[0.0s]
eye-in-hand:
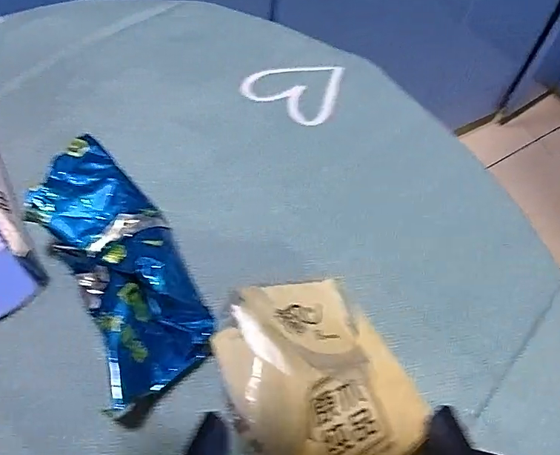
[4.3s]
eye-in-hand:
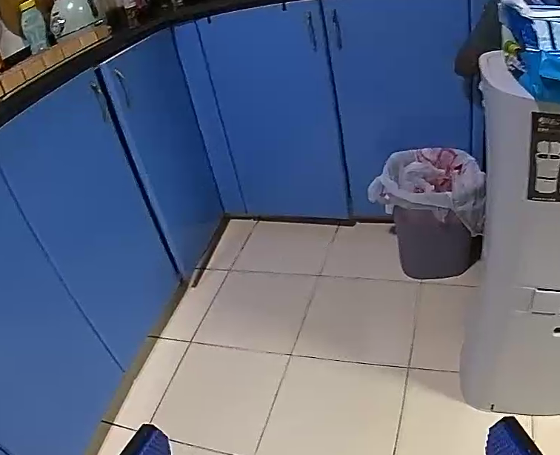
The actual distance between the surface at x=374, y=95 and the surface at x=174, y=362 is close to 34.7 inches.
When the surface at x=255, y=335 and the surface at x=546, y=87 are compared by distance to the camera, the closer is the surface at x=546, y=87.
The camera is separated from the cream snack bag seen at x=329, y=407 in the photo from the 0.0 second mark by 3.9 inches.
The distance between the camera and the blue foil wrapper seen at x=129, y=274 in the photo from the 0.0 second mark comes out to 4.6 inches.
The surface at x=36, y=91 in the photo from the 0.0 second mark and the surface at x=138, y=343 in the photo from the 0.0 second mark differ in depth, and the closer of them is the surface at x=138, y=343 in the photo from the 0.0 second mark.
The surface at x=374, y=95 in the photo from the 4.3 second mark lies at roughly 46.1 inches from the camera.
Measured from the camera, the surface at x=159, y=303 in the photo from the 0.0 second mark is 4.6 inches away.
